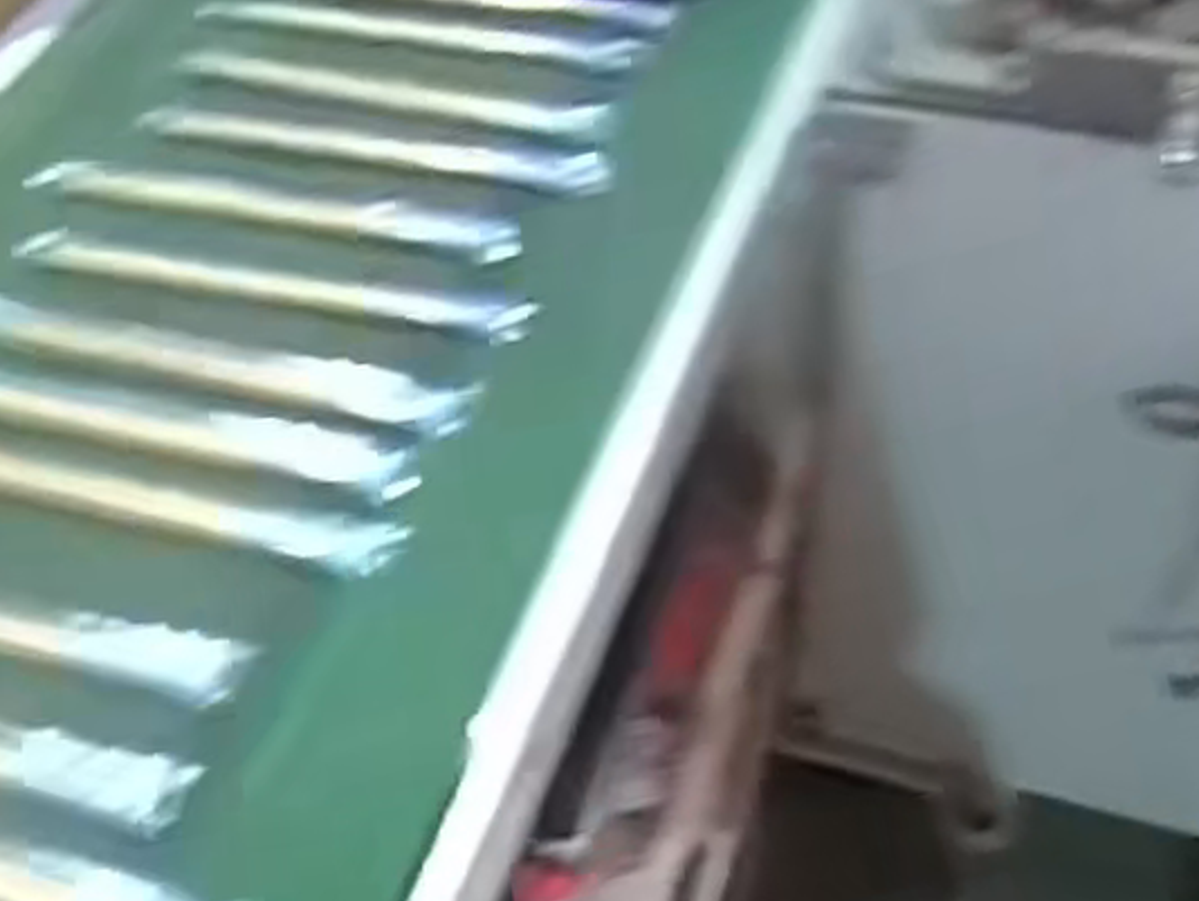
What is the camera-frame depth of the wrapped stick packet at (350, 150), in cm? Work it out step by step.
Opposite edges: (149, 126), (607, 177)
Physical span parallel to the image plane ~ 21.4 cm
Span in pixels = sqrt((607 - 149)**2 + (177 - 126)**2) = 461 px
Focal length ~ 1620 px
Depth = focal length * physical span / span in pixels = 1620 * 21.4 / 461 = 75.2 cm
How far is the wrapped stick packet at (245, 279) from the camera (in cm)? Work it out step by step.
Opposite edges: (20, 246), (523, 325)
Physical span parallel to the image plane ~ 21.7 cm
Span in pixels = sqrt((523 - 20)**2 + (325 - 246)**2) = 509 px
Depth = focal length * physical span / span in pixels = 1620 * 21.7 / 509 = 69.1 cm
